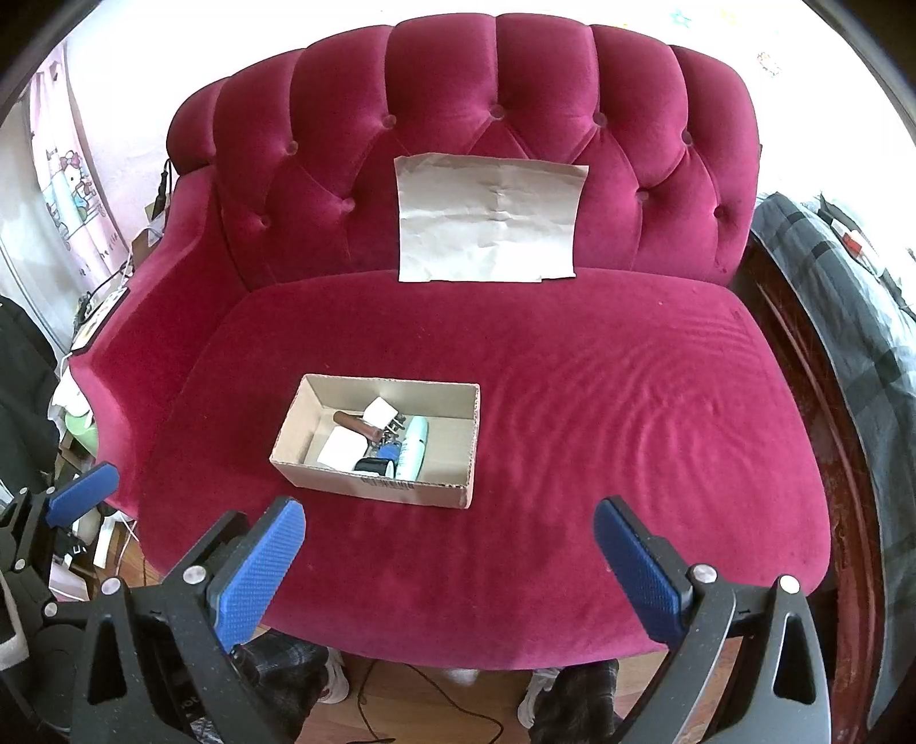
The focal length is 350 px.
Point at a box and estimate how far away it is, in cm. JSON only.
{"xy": [453, 486], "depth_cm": 31.4}
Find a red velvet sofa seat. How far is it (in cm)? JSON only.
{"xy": [631, 378], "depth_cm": 44.0}
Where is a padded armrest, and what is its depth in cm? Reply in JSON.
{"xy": [176, 300], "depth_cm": 48.2}
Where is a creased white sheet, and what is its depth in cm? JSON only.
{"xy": [475, 218], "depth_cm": 54.9}
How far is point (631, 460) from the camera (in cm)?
37.8
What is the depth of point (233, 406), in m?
0.465
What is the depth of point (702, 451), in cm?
37.2
